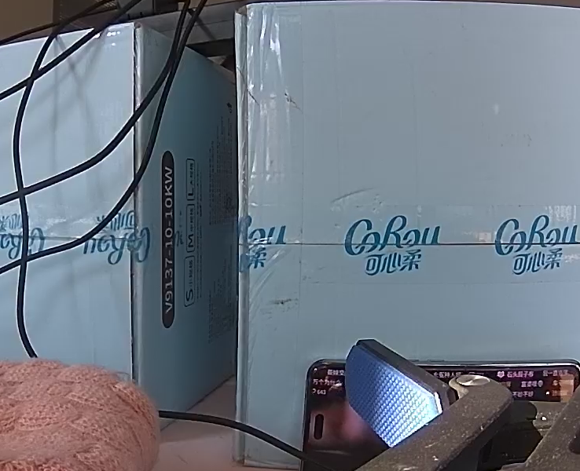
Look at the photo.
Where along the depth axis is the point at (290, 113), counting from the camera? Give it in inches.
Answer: 12
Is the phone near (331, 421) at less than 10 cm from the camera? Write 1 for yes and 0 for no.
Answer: 0
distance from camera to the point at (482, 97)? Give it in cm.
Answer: 31
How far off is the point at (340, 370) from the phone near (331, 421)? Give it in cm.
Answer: 3
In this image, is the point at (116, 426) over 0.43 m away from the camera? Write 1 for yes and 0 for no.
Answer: 0
